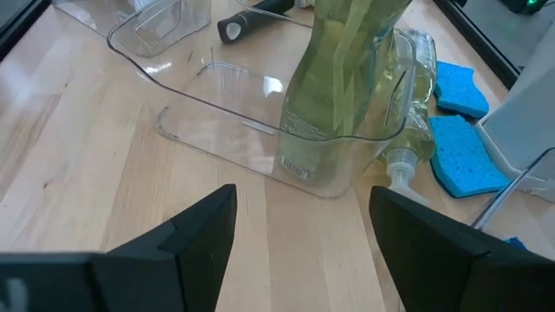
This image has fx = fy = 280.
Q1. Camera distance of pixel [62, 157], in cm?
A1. 28.5 cm.

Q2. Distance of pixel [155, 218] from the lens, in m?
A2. 0.256 m.

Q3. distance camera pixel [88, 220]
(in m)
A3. 0.249 m.

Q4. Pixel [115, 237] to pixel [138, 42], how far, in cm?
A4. 18.6 cm.

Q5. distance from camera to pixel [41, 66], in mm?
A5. 362 mm.

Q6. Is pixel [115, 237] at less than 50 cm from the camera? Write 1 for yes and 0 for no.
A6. 1

